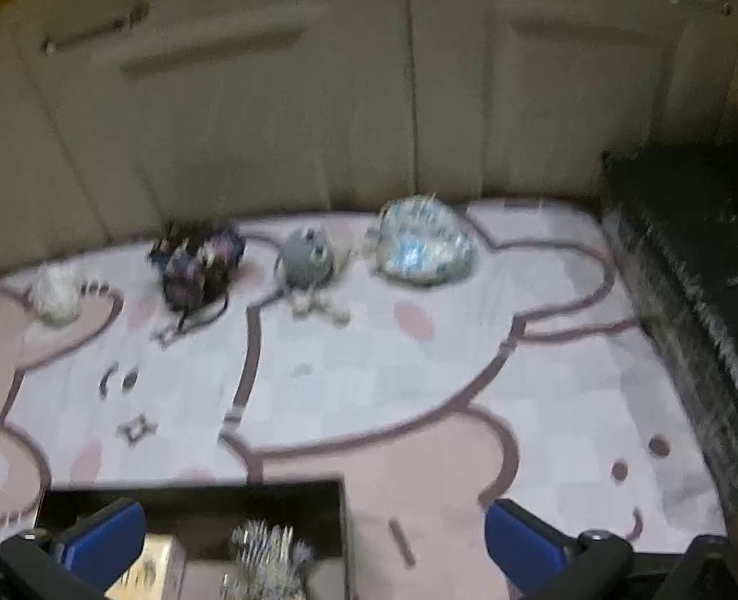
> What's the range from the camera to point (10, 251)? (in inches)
~20.9 in
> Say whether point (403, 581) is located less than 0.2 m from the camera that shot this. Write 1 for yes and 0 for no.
0
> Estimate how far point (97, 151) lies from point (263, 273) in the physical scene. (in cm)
~21.3 cm
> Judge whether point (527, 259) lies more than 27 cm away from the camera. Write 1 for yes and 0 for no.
1
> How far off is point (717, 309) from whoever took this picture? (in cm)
~33.8 cm
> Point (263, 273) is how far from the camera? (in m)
~0.489 m
